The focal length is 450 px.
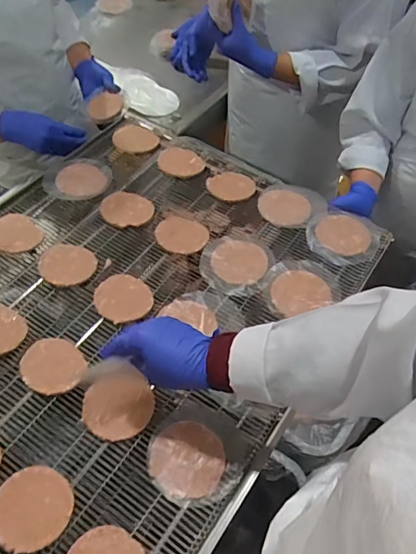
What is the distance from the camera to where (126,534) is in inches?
20.30

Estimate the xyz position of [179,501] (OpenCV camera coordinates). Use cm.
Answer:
(-3.5, 27.1, 53.6)

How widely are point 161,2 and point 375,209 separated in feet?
4.22

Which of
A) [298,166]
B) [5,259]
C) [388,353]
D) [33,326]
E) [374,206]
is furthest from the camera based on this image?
[298,166]

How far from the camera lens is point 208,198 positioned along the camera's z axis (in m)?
0.85

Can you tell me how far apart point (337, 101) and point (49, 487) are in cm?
96.1

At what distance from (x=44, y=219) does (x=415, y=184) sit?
714 mm

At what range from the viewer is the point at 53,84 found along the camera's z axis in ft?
3.59

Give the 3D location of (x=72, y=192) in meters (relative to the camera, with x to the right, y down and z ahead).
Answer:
(-0.242, -0.150, 0.840)

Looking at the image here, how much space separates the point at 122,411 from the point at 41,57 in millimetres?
845

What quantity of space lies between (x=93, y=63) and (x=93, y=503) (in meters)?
1.04

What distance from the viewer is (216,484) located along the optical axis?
544 mm

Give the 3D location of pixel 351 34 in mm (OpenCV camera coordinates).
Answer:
(293, -492, 932)

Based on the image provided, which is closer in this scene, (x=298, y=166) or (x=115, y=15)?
(x=298, y=166)

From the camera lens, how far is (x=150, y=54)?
1.51m

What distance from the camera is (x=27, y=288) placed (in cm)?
73.4

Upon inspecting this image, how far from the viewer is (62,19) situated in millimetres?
1190

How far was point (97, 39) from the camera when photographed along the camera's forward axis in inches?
62.30

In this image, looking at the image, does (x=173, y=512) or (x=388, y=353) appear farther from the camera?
(x=173, y=512)

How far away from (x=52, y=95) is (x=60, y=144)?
17.7cm

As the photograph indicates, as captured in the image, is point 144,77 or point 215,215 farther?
point 144,77

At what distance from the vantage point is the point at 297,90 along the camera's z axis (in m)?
1.02

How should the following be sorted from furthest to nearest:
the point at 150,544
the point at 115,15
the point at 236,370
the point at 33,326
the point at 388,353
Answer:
the point at 115,15 → the point at 33,326 → the point at 150,544 → the point at 236,370 → the point at 388,353
